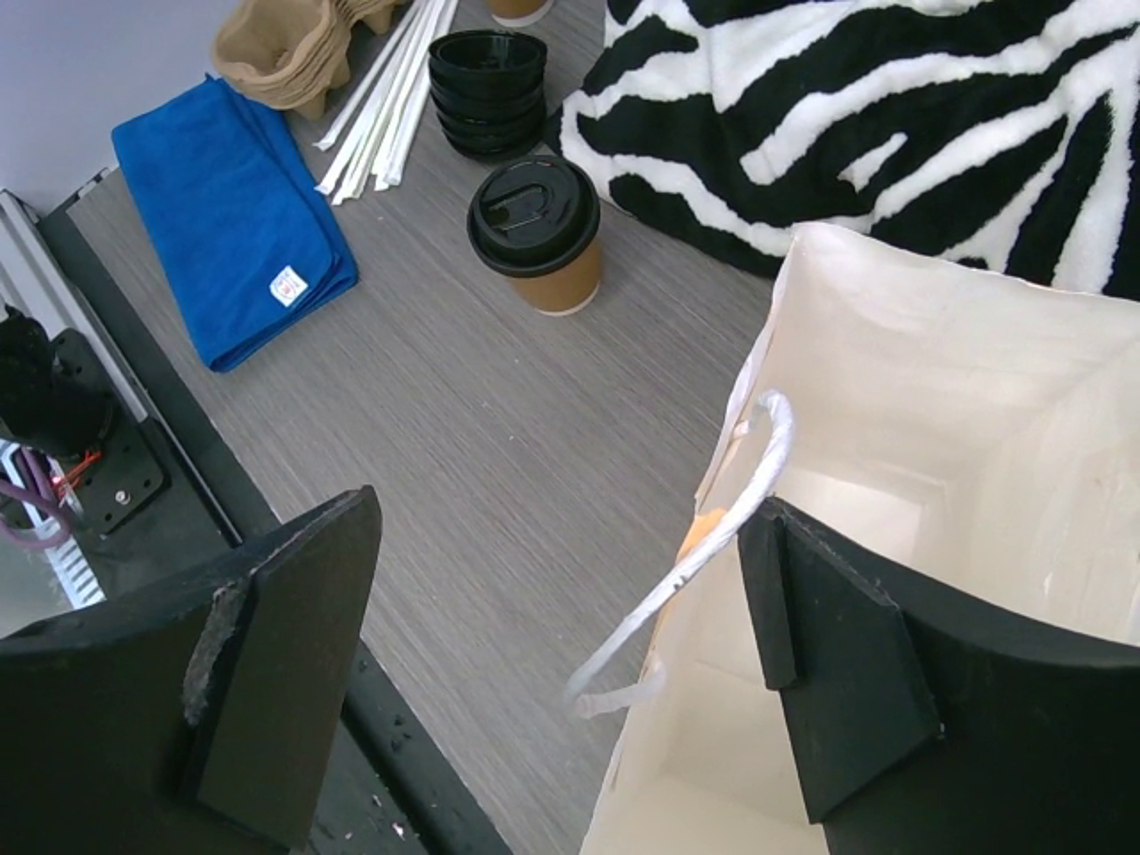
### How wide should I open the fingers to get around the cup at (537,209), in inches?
Approximately 3.3 in

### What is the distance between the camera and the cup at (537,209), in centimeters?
Approximately 44.3 cm

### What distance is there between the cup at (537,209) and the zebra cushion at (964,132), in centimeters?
Approximately 23.9 cm

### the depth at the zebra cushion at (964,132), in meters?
Approximately 0.343 m

